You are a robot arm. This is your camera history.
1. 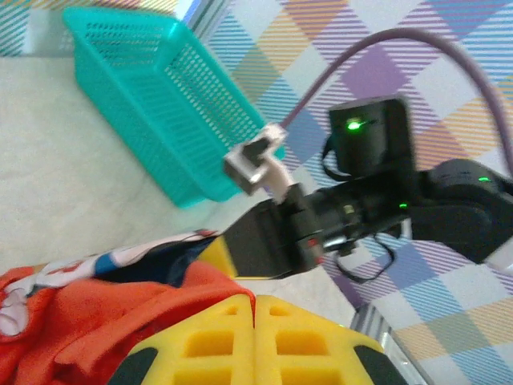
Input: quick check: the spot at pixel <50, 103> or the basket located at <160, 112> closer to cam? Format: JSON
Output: {"answer": "spot at pixel <50, 103>"}
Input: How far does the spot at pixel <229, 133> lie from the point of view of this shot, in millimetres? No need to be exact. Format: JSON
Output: {"answer_mm": 654}
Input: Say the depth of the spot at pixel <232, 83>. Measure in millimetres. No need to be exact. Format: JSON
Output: {"answer_mm": 617}
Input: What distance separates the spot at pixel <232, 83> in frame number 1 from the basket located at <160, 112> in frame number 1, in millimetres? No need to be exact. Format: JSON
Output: {"answer_mm": 151}
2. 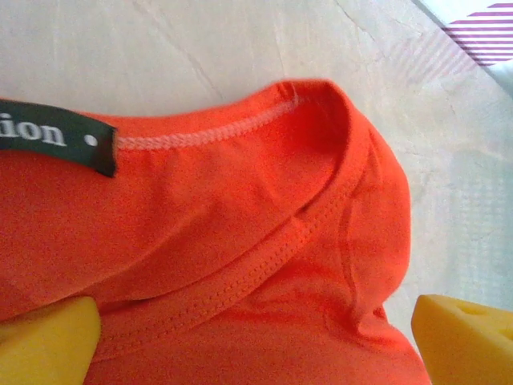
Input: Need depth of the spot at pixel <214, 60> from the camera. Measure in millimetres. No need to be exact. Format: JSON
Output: {"answer_mm": 126}
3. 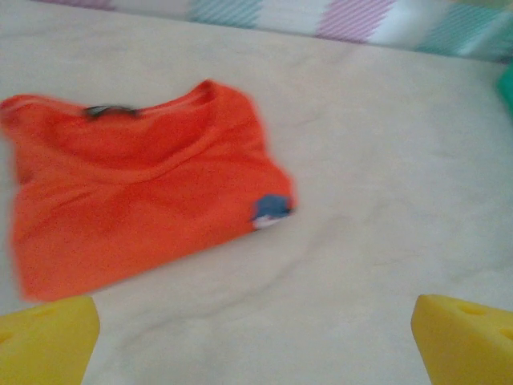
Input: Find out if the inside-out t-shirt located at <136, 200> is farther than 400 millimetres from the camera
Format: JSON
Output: {"answer": false}
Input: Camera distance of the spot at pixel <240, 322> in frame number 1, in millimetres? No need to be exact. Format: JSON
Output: {"answer_mm": 73}
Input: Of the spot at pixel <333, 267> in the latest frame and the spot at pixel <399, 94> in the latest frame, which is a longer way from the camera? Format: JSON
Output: {"answer": "spot at pixel <399, 94> in the latest frame"}
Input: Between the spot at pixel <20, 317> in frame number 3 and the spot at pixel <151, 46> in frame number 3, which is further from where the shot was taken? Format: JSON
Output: {"answer": "spot at pixel <151, 46> in frame number 3"}
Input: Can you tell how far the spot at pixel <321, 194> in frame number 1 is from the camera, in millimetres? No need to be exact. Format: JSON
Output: {"answer_mm": 282}
